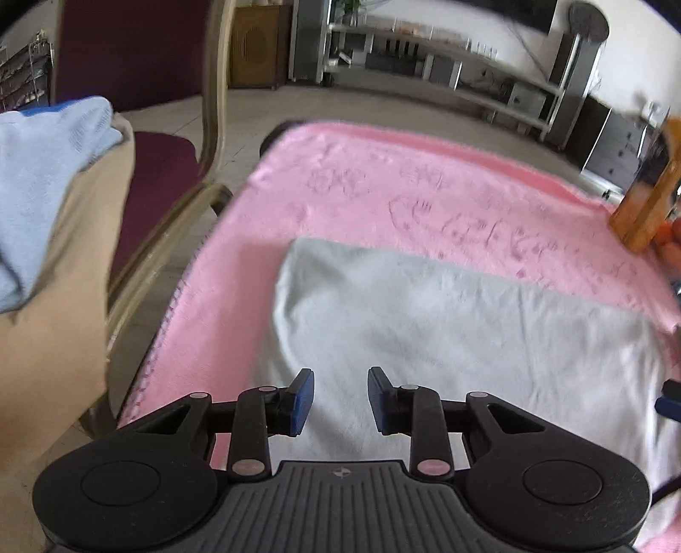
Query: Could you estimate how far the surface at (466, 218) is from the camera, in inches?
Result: 12.5
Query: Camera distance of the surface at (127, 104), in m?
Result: 0.298
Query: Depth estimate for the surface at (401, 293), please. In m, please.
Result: 0.218
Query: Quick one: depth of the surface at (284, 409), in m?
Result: 0.099
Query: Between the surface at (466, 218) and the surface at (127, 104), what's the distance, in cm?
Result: 47.2
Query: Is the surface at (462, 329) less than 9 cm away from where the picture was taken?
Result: no
